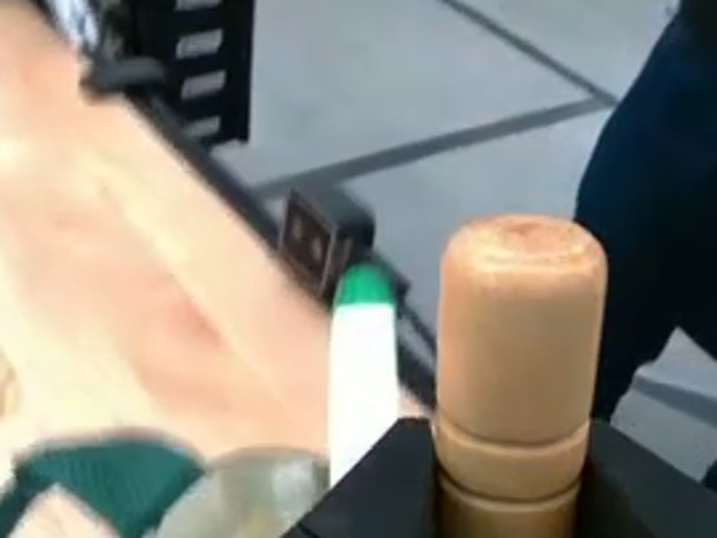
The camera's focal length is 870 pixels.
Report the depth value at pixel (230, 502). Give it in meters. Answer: ~0.200 m
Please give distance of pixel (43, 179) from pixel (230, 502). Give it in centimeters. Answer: ~37.8 cm
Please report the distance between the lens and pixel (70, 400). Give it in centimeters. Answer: ~39.6 cm
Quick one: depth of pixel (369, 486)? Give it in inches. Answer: ~3.3 in
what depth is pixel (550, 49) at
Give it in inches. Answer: ~115.1 in
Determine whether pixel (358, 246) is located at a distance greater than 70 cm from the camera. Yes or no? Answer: no
